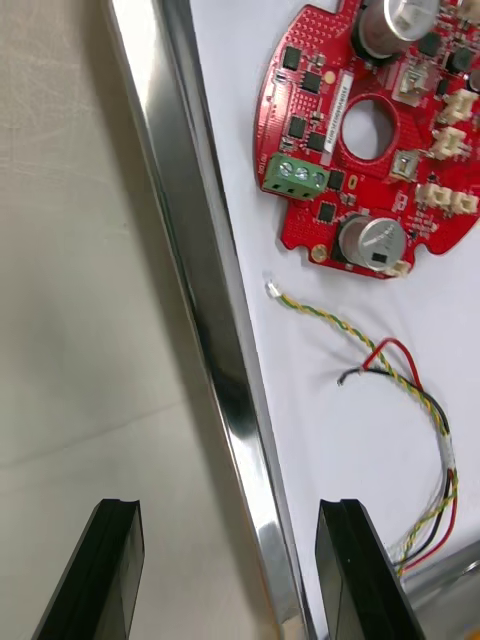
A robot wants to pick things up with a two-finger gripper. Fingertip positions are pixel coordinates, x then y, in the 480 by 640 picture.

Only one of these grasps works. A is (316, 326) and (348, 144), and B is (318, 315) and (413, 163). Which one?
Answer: B

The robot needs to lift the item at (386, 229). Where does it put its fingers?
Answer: [[357, 297], [381, 185]]

